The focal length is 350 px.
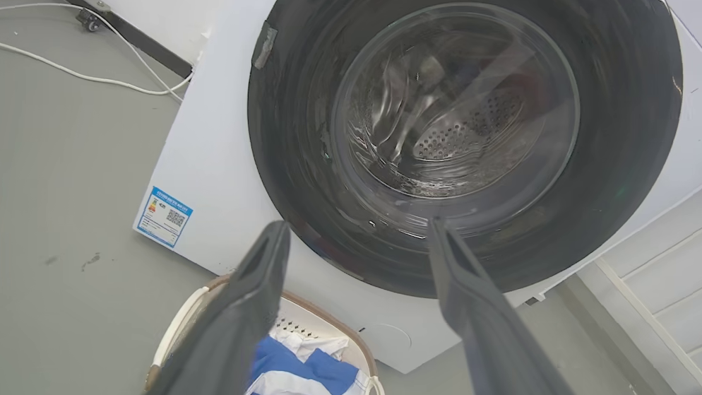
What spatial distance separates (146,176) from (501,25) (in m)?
0.710

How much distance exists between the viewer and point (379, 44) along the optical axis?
40.4 cm

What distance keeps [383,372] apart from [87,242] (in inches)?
23.79

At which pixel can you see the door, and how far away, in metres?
(638, 102), 0.342 metres

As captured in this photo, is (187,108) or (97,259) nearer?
(187,108)

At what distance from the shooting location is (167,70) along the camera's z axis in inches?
41.27

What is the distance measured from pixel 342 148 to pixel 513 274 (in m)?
0.304

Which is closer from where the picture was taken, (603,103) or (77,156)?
(603,103)

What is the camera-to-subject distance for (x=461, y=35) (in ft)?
1.277

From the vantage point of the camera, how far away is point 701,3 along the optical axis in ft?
1.073

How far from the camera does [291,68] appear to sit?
1.293 ft

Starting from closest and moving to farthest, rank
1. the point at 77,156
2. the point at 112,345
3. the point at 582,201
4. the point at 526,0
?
the point at 526,0, the point at 582,201, the point at 112,345, the point at 77,156

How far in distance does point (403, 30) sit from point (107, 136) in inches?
27.14

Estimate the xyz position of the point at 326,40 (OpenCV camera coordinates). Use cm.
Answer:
(-2.7, -17.1, 38.2)

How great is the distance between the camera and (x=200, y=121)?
47.8cm

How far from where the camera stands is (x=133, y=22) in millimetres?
1008

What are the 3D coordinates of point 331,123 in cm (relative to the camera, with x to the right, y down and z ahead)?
(-2.5, -9.6, 45.5)

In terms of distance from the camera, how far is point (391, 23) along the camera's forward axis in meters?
0.384
